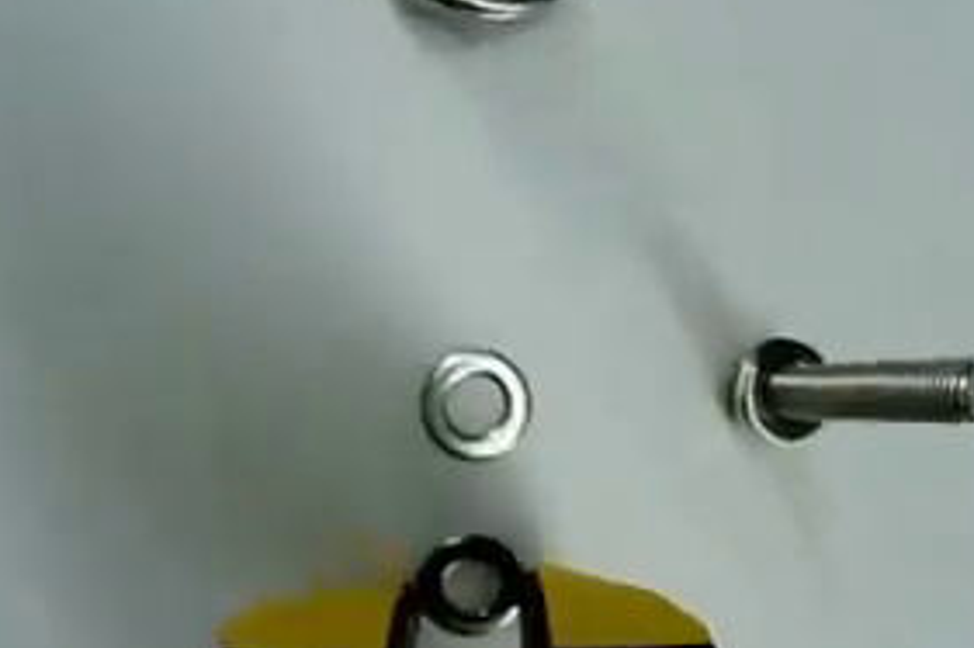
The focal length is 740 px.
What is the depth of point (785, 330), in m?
0.137
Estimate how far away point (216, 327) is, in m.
0.129
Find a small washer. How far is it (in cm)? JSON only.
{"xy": [473, 379], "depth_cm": 13.1}
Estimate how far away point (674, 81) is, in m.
0.143
